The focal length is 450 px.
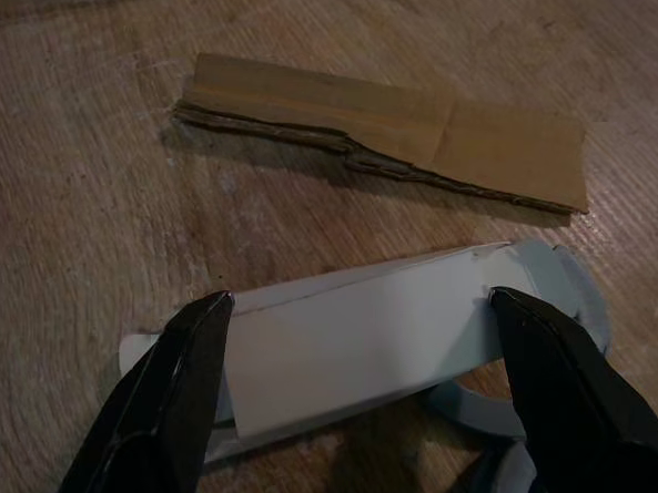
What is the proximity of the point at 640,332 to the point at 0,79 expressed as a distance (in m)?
0.238

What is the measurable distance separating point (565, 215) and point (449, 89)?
6.4cm

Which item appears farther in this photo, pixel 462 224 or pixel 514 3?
pixel 514 3

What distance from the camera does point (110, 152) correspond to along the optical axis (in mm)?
159

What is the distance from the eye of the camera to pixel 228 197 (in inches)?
6.09

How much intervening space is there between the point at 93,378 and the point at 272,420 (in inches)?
2.52

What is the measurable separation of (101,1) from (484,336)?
0.631 ft

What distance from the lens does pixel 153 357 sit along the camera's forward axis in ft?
0.253

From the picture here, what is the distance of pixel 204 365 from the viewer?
0.084m

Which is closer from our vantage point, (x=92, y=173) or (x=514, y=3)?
(x=92, y=173)

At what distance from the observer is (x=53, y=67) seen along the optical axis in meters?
0.171

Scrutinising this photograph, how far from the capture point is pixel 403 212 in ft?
0.510

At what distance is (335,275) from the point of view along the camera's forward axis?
0.127 m

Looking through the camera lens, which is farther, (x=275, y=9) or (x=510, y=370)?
(x=275, y=9)

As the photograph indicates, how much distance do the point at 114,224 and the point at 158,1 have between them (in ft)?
0.326

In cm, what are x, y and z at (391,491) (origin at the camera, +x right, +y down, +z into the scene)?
(1.7, 6.6, 12.3)

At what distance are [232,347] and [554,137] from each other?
0.138 m

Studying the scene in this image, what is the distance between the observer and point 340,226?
0.502 ft

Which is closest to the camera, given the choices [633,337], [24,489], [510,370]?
[510,370]

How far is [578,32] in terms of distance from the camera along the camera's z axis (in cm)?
18.9

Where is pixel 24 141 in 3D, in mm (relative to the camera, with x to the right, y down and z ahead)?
(-107, -37, 159)

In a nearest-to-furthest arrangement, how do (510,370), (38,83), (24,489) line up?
(510,370) < (24,489) < (38,83)

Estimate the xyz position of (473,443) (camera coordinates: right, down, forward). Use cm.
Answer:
(4.0, 5.6, 12.8)
